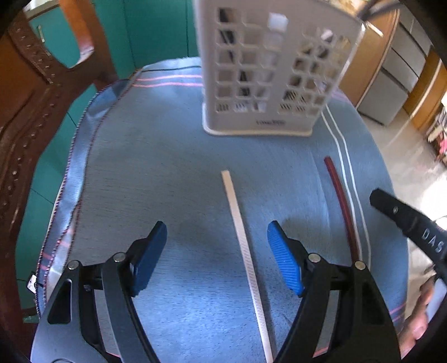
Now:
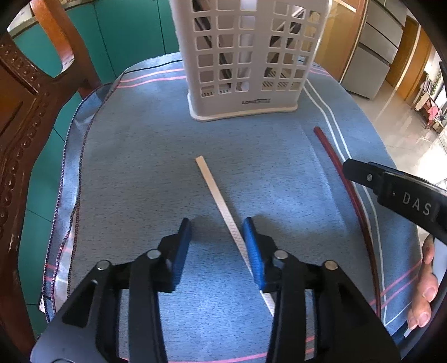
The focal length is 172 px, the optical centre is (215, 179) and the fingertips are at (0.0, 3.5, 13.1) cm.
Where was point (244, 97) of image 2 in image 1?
[260, 117]
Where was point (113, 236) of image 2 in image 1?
[111, 239]
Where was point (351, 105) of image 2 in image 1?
[365, 138]
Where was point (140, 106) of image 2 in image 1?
[153, 110]
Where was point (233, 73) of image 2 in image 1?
[251, 92]
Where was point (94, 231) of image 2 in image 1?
[93, 231]
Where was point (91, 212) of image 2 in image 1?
[92, 212]
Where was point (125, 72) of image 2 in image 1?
[144, 70]
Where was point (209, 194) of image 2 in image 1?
[209, 214]
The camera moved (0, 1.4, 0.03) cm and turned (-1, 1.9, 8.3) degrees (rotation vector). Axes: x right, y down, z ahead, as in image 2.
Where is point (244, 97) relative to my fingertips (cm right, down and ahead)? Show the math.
Same point in image 1: (260, 117)
Lens distortion: too large to triangulate
Depth ≈ 16.3 cm
Right of the camera ≈ 3.0 cm
Down from the camera ≈ -8.6 cm
Offset = (right, down, depth) − fingertips = (3.0, -8.6, 16.3) − (0.0, 3.5, 13.1) = (3.0, -12.1, 3.2) cm
Between the fingers? no
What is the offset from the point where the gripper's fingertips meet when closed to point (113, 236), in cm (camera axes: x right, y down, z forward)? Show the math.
Same point in image 1: (111, 239)
Lens distortion: too large to triangulate
Depth ≈ 11.5 cm
Right of the camera ≈ -8.2 cm
Down from the camera ≈ 4.6 cm
Offset = (right, down, depth) − fingertips = (-8.2, 4.6, 11.5) − (0.0, 3.5, 13.1) = (-8.2, 1.1, -1.6) cm
Between the fingers? no
